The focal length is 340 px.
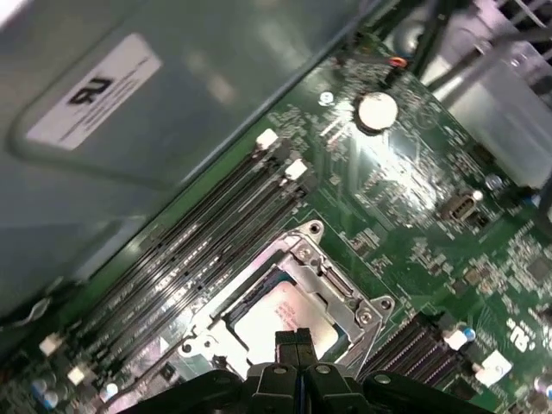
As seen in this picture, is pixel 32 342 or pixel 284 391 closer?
pixel 284 391

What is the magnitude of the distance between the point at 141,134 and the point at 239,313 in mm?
111

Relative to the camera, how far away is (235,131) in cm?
17.7

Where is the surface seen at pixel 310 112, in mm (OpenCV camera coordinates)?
(20, -53, 184)

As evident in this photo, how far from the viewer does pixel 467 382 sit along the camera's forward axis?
169mm

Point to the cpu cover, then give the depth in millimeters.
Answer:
(344, 297), 178 millimeters

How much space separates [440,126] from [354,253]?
0.083 m

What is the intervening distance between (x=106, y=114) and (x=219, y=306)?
0.411 ft

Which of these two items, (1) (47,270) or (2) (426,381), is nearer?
(1) (47,270)

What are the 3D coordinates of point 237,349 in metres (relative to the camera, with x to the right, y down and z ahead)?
(-0.019, 0.072, 0.176)

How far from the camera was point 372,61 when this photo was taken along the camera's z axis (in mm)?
177

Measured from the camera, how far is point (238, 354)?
17.6 centimetres

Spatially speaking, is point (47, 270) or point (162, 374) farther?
point (162, 374)

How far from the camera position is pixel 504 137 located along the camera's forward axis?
0.198 m

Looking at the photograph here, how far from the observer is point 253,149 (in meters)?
0.181

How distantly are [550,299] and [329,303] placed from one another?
122 millimetres

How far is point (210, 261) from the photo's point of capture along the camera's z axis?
0.597 ft

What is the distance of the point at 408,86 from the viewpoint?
18.4cm
